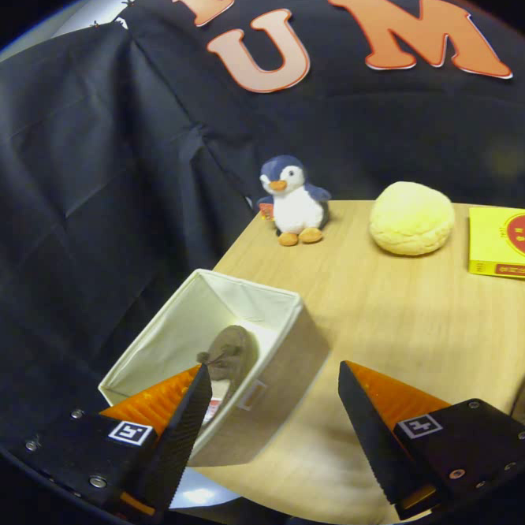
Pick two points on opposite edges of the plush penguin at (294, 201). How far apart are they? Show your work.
Actual size: about 16.3 cm
Edge pixels: (259, 199), (326, 203)
Size in pixels = sqrt((326 - 259)^2 + (203 - 199)^2) = 67 px
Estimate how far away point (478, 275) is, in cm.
36.2
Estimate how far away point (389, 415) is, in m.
0.078
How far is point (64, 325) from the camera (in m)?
0.562
